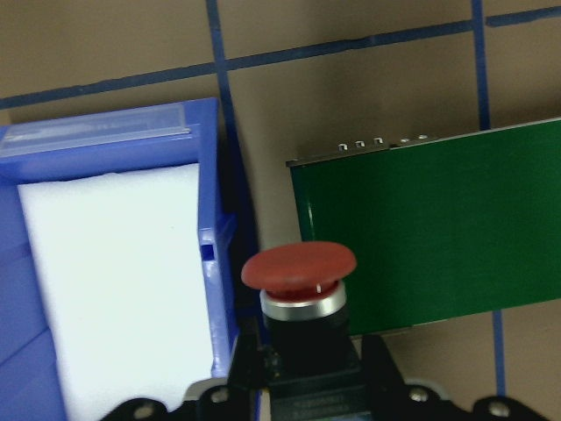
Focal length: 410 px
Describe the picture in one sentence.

A gripper holds a red mushroom-shaped button over a tan tiled surface with blue lines, with a blue bin with a white bottom on the left and a flat green panel on the right.

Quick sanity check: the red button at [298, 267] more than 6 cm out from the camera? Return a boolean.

true

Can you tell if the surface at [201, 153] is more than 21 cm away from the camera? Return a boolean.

true

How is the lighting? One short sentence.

The scene is rather dim, though the white area on the left is bright.

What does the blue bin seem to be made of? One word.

Plastic

